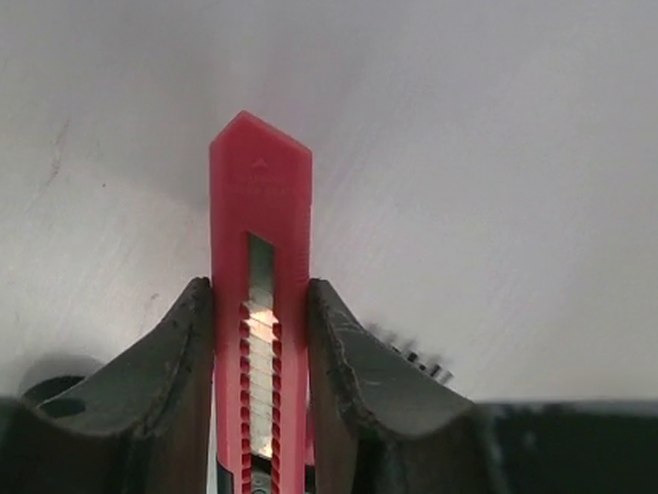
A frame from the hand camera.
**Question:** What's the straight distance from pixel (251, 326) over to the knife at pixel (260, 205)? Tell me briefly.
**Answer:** Somewhere around 0.031 m.

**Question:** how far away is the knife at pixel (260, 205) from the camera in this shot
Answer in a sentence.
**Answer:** I'd say 0.133 m.

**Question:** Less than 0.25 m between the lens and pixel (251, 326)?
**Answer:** Yes.

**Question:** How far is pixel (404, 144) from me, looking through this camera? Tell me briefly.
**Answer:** Approximately 0.171 m.

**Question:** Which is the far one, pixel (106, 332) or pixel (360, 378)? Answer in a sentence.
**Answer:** That would be pixel (106, 332).

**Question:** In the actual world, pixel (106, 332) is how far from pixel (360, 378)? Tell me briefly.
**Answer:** Approximately 0.116 m.

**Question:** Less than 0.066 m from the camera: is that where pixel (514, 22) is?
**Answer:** No.

